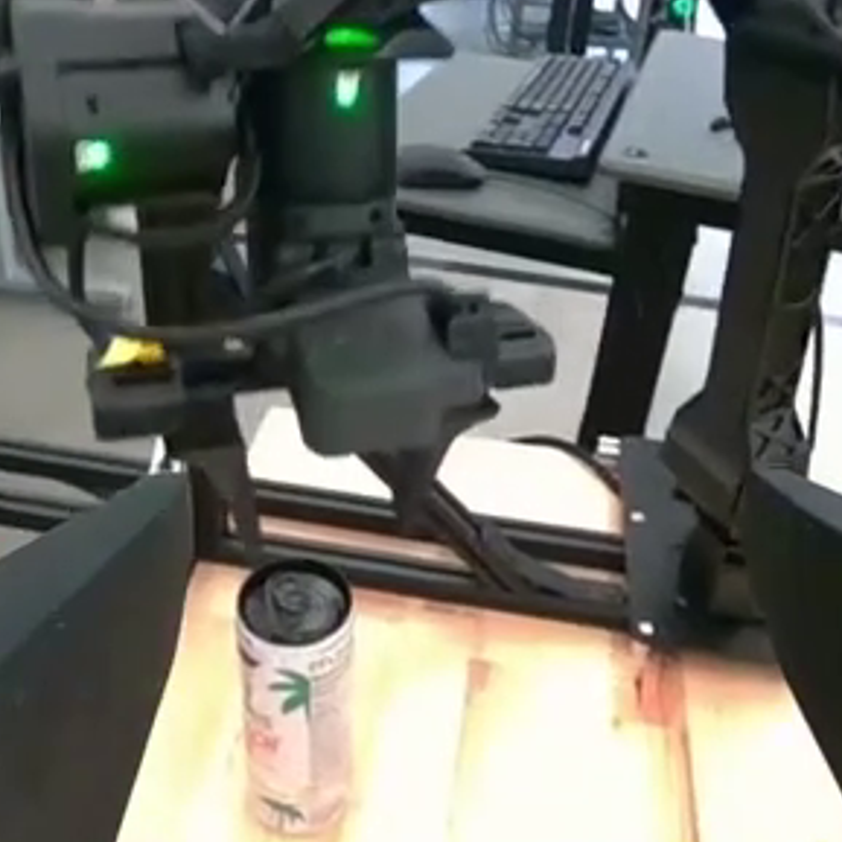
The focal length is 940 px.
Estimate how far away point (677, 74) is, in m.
1.222
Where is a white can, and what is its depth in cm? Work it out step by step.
Position in the image: (295, 624)
Opposite edges: (243, 696), (348, 696)
Size in pixels = 348 - 243 = 105 px
Actual size ~ 5.0 cm
Distance = focal length * actual size / size in pixels = 940 * 5.0 / 105 = 44.8 cm
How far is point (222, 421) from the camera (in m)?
0.352
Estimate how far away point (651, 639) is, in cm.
60.8
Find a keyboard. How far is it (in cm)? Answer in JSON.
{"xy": [543, 135], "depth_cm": 114.8}
